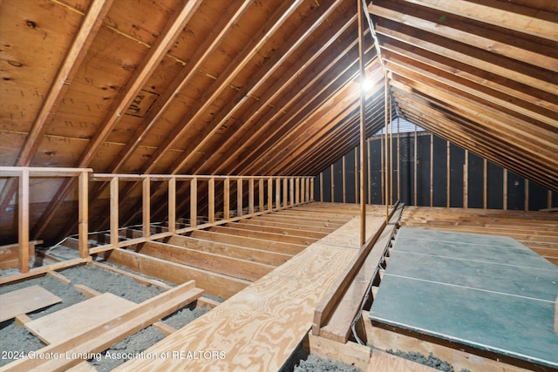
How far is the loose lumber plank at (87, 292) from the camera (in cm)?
201.6
